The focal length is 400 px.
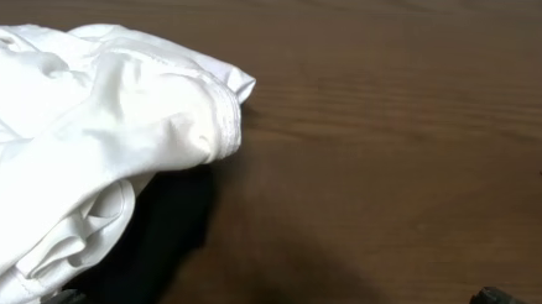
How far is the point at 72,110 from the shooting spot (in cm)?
20.7

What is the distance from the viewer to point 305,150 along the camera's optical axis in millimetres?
309

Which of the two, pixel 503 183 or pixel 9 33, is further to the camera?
pixel 503 183

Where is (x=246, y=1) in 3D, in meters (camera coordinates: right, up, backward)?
(-0.028, 0.176, -0.480)

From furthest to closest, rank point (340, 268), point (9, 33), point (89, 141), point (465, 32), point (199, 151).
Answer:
point (465, 32) > point (9, 33) > point (340, 268) > point (199, 151) > point (89, 141)

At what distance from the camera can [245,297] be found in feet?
0.741

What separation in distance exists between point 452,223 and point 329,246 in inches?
3.41

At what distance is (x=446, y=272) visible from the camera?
239mm

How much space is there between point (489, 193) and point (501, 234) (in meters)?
0.035

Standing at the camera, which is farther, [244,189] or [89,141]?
[244,189]

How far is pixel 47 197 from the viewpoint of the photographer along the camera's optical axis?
0.530 ft

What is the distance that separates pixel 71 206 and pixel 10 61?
13.4cm

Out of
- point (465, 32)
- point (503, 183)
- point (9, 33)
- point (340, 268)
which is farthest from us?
point (465, 32)

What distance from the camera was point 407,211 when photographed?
270 mm

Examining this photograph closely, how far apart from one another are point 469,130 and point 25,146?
12.33 inches

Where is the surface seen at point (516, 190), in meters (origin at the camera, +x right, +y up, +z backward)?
(0.179, -0.028, -0.285)

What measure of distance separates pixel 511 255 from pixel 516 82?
0.675 ft

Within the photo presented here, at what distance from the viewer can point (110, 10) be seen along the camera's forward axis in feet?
1.497

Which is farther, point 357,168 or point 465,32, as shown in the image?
point 465,32

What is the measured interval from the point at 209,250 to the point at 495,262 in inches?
7.01

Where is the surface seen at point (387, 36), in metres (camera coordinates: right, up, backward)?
(0.126, 0.124, -0.434)

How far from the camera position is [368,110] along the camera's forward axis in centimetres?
34.5

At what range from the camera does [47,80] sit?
0.233m
